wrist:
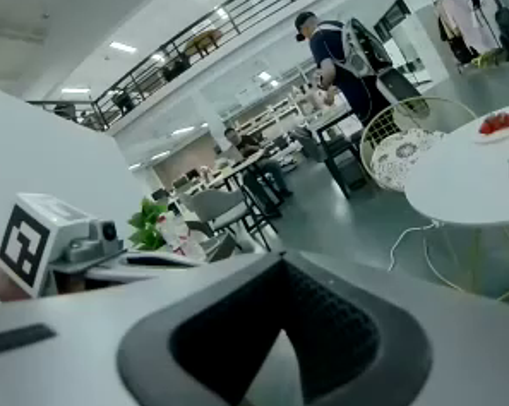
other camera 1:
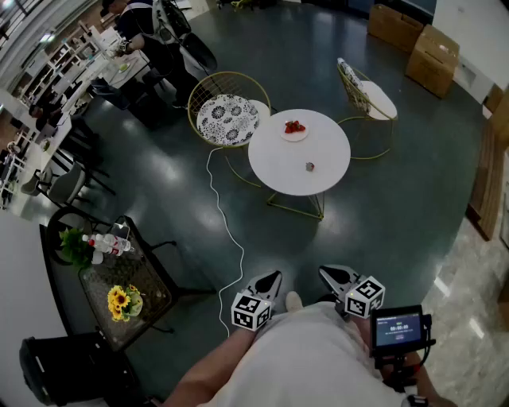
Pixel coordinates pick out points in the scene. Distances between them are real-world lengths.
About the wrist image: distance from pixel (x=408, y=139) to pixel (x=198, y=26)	17.5 feet
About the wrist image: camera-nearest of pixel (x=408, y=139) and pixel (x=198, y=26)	pixel (x=408, y=139)
